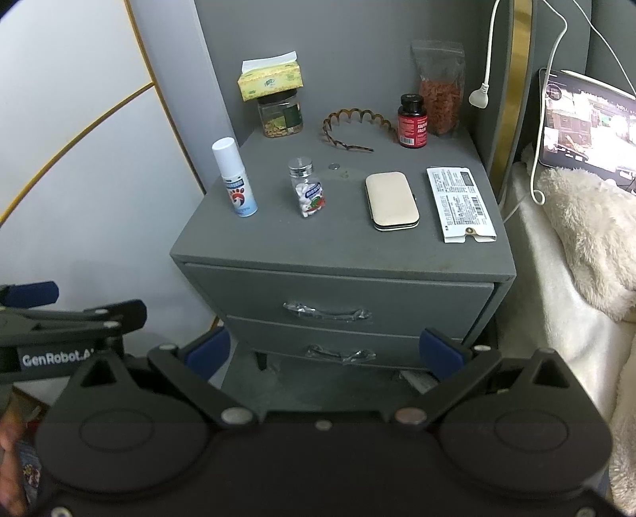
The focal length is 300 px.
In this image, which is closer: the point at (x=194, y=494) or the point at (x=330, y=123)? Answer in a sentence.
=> Of the two, the point at (x=194, y=494) and the point at (x=330, y=123), the one nearest the camera is the point at (x=194, y=494).
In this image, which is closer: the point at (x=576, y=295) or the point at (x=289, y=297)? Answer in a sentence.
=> Of the two, the point at (x=576, y=295) and the point at (x=289, y=297), the one nearest the camera is the point at (x=576, y=295).
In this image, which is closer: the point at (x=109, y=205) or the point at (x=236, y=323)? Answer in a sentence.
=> Of the two, the point at (x=109, y=205) and the point at (x=236, y=323), the one nearest the camera is the point at (x=109, y=205).
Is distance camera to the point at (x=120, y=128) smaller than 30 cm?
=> No.
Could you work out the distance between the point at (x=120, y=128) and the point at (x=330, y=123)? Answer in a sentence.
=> The 3D distance between the point at (x=120, y=128) and the point at (x=330, y=123) comes to 43.1 cm.
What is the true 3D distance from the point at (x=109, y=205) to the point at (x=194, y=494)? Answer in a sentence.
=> A straight line from the point at (x=109, y=205) to the point at (x=194, y=494) would be 55.3 cm long.
